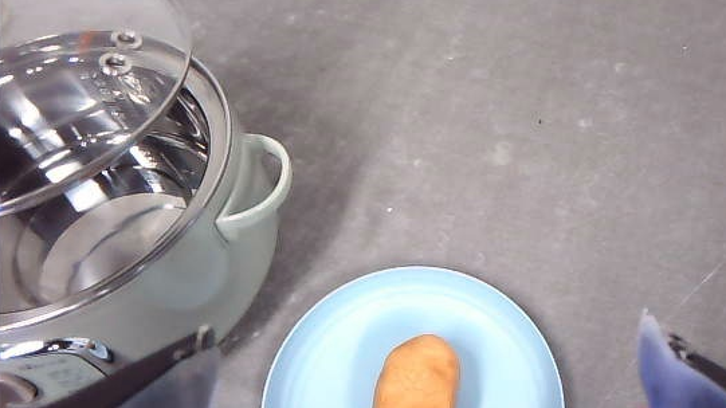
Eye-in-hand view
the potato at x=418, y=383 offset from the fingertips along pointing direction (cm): 19.8
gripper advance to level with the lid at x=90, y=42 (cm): 33.9
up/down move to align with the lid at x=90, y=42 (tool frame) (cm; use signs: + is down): -3.9
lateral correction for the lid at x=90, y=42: left
